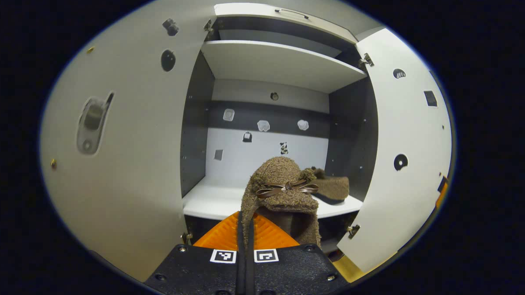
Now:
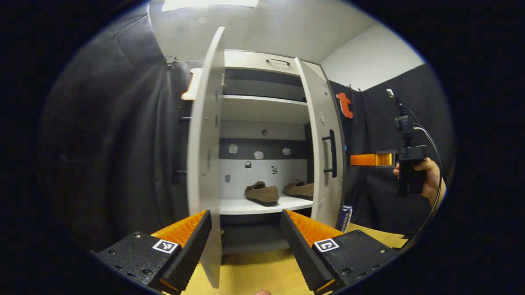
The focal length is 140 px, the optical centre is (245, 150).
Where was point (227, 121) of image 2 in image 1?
[225, 80]
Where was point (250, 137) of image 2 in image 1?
[254, 101]
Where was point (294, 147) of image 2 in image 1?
[313, 120]
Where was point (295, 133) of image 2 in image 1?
[317, 102]
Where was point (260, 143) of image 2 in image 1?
[267, 109]
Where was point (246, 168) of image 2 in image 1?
[244, 142]
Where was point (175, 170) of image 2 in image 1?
hidden
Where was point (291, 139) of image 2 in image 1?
[309, 109]
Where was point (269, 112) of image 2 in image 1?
[282, 66]
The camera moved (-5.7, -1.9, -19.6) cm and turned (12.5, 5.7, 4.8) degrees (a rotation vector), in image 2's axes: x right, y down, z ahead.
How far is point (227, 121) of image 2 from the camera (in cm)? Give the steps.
Match in image 1: (225, 80)
Lens distortion: too large to triangulate
Depth by eye ~ 71.4 cm
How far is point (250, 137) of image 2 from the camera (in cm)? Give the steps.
Match in image 1: (254, 101)
Lens distortion: too large to triangulate
Depth by eye ~ 72.1 cm
